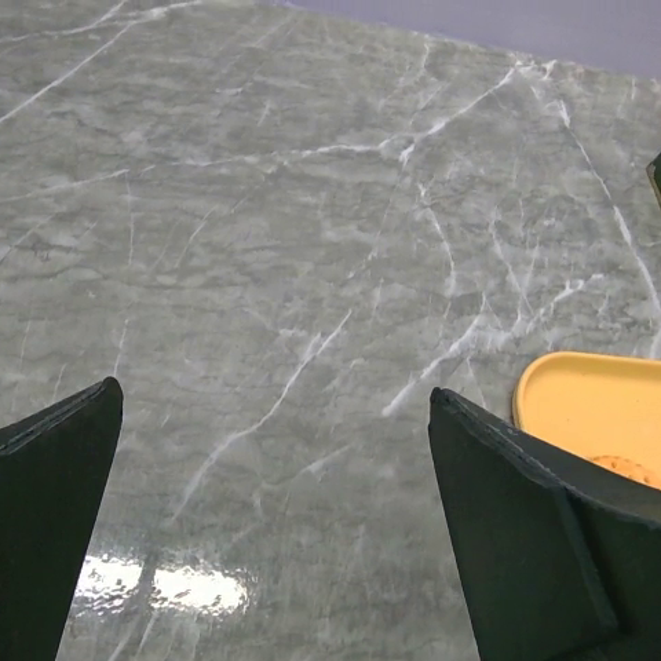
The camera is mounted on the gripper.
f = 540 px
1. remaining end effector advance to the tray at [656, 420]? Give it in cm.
5.3
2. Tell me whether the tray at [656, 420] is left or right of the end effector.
right
